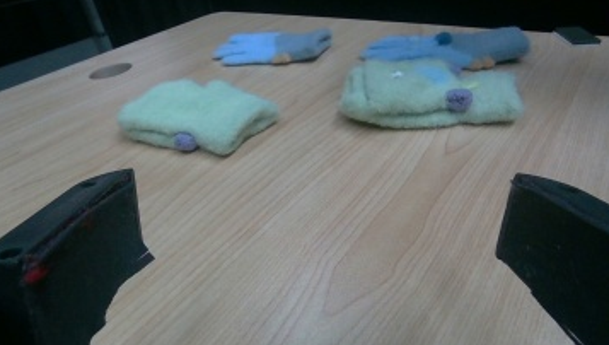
quick q: the surface at (176,298) under 3 inches from the cam?
(A) No
(B) Yes
(A)
quick q: the surface at (536,330) under 9 inches from the cam?
(A) Yes
(B) No
(A)
quick q: the surface at (285,178) under 20 inches from the cam?
(A) Yes
(B) No
(A)
quick q: the surface at (237,246) under 3 inches from the cam?
(A) No
(B) Yes
(A)
quick q: the surface at (340,309) under 10 inches from the cam?
(A) No
(B) Yes
(B)
